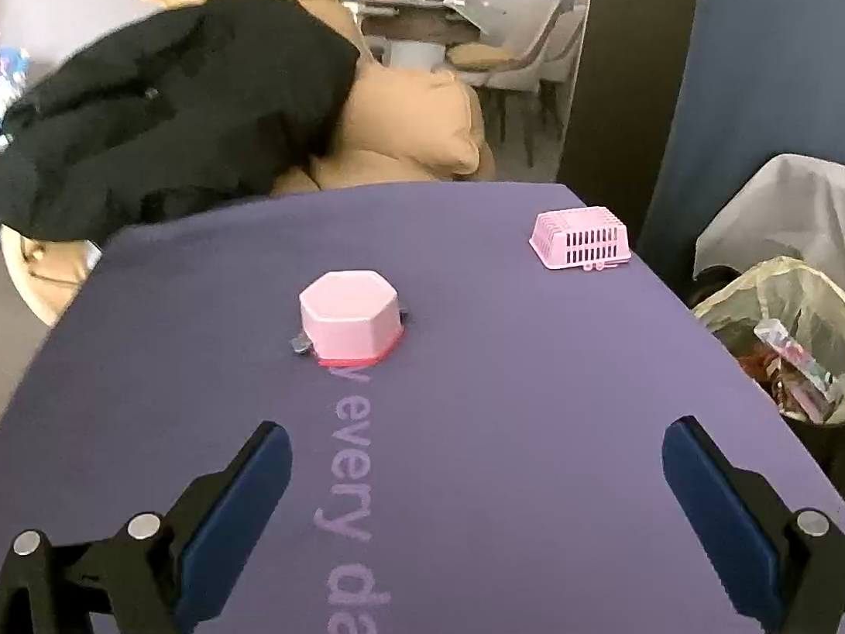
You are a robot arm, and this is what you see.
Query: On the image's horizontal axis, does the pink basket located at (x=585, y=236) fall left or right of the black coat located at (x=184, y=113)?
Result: right
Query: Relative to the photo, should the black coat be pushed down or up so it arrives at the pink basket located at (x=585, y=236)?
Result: down
